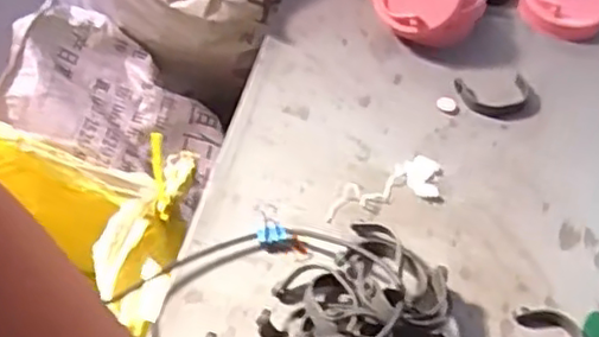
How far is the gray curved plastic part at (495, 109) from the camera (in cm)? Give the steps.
Opposite edges: (461, 100), (536, 95)
Physical size ≈ 8.1 cm
Apparent size = √((536 − 461)² + (100 − 95)²) = 75 px
Focal length ≈ 750 px
Depth = focal length × physical size / apparent size = 750 × 8.1 / 75 = 81.0 cm
